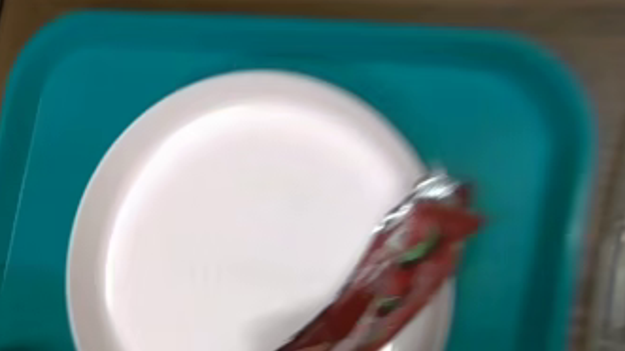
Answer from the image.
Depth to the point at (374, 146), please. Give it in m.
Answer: 0.274 metres.
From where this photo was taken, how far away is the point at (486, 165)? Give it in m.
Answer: 0.270 metres.
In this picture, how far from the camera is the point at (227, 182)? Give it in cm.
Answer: 29.8 centimetres.
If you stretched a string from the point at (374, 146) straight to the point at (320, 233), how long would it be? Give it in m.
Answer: 0.046 metres.
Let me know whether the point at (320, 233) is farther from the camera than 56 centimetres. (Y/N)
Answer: N.
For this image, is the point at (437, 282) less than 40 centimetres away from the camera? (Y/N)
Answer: Y.
